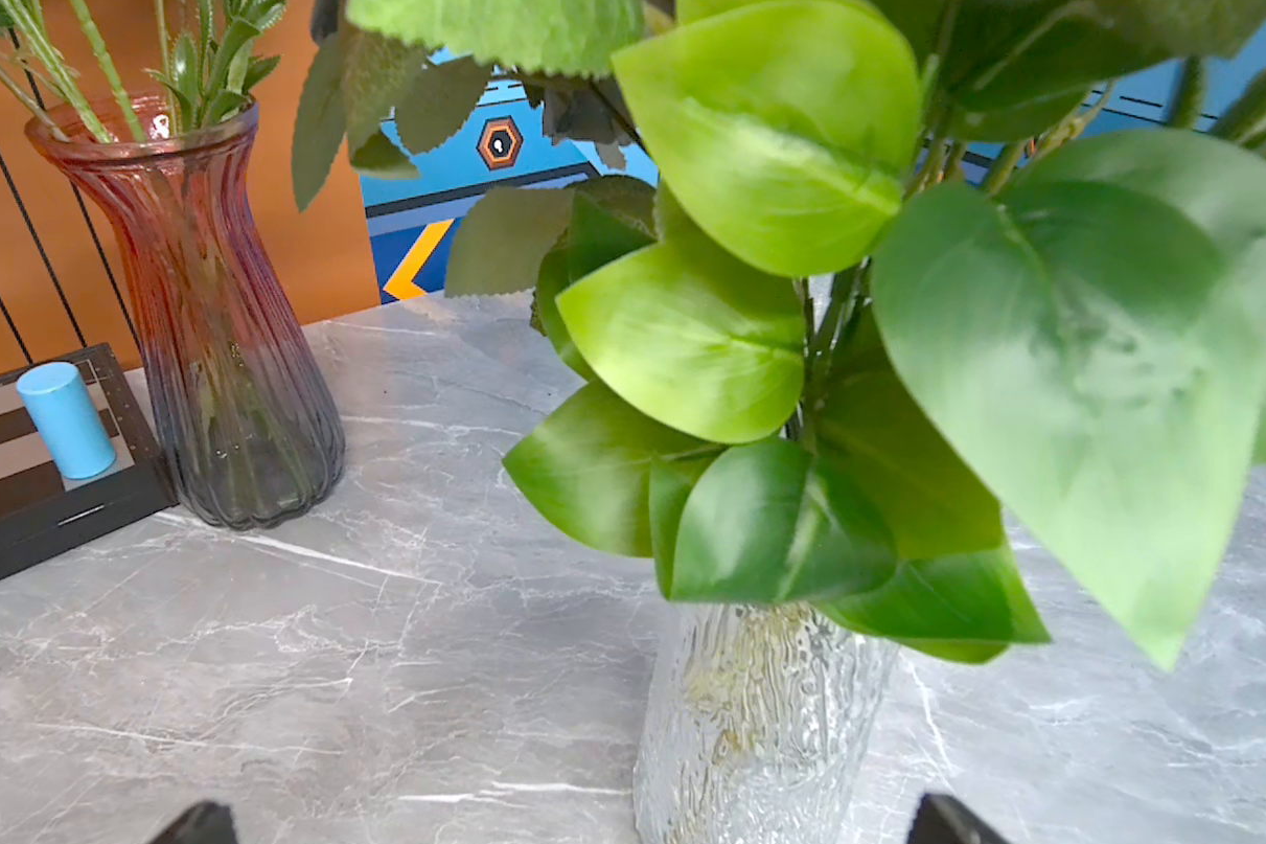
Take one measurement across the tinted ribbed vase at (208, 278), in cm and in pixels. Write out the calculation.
Actual size ≈ 20.6 cm
Edge pixels: (150, 141), (306, 509)
Size in the image = √((306 - 150)² + (509 - 141)²) = 400 px
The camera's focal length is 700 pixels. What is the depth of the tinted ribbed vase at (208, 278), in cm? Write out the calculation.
Depth = focal length × actual size / size in the image = 700 × 20.6 / 400 = 36.1 cm
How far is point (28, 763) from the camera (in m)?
0.319
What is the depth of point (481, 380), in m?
0.551
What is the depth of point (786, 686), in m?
0.208
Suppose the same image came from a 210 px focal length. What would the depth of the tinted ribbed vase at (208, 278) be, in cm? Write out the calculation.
Depth = focal length × actual size / size in the image = 210 × 20.6 / 400 = 10.8 cm
